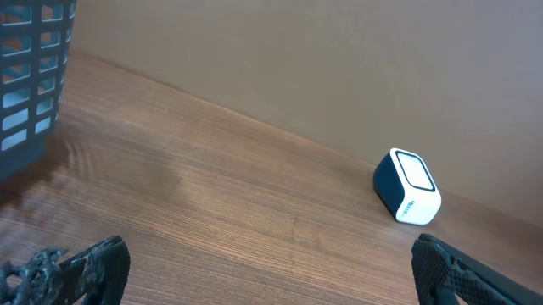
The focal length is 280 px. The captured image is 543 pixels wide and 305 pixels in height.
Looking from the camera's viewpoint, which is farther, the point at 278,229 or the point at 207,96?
the point at 207,96

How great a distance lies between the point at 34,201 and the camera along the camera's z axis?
264mm

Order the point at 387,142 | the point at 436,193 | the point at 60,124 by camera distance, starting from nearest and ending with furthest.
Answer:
the point at 60,124 < the point at 436,193 < the point at 387,142

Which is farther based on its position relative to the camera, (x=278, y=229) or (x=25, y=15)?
(x=278, y=229)

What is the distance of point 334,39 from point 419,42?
0.535 ft

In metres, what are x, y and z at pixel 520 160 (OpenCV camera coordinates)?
(0.580, 0.018, 0.637)

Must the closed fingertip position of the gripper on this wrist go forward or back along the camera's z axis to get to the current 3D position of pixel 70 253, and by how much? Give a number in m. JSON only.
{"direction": "forward", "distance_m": 0.142}

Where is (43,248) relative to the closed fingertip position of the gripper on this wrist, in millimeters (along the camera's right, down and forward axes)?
(-194, 48, 137)

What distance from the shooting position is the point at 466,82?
558 millimetres

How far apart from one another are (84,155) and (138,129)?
10.1 centimetres

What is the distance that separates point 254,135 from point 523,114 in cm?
57.8

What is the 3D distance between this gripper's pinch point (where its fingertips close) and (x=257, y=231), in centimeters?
25.5

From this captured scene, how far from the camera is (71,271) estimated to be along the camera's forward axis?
0.07 metres

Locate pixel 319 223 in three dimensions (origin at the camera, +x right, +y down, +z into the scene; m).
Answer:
(0.068, 0.102, 0.402)

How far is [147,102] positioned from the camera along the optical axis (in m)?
0.51

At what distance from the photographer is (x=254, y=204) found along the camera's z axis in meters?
0.38

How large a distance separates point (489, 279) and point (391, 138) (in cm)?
60.6

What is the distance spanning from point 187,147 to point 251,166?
106mm

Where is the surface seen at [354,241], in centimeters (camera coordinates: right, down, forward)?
(11.9, 12.8, 39.9)

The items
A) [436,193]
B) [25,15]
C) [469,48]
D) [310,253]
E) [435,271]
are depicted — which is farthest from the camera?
[469,48]

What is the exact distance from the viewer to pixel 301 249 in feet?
1.13

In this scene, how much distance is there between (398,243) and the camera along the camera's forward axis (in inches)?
17.09

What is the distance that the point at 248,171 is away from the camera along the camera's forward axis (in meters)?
0.44

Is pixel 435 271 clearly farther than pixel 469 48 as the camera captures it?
No

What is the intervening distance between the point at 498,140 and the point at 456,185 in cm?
13.7

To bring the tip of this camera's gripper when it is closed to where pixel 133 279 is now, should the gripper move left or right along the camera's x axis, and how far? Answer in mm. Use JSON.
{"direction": "left", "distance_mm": 121}

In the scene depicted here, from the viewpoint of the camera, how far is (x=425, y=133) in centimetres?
61.7
